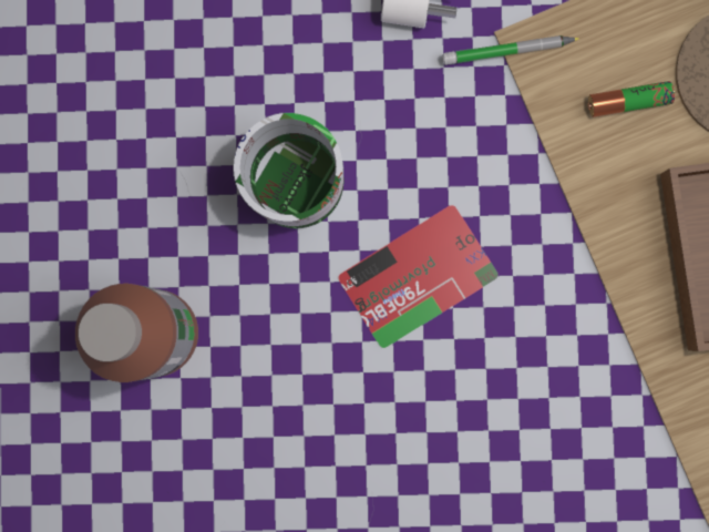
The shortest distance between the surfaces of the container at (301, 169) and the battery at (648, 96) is 6.1 inches.
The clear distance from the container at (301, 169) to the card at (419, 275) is 1.3 inches.
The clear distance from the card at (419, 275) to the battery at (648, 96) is 4.0 inches.
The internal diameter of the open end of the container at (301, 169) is 2.2 inches.
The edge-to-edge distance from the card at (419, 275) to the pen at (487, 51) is 3.5 inches.
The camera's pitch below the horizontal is 86 degrees.
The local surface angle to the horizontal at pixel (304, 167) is 0 degrees.
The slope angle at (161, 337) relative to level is 57 degrees.
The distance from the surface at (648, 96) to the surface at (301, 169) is 8.5 inches.
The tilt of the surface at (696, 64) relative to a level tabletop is 0 degrees.
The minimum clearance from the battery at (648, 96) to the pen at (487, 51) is 1.4 inches.
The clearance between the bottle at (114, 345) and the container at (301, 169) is 2.8 inches.
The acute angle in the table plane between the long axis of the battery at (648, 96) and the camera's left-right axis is 9 degrees.
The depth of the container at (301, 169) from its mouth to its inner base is 2.2 inches.
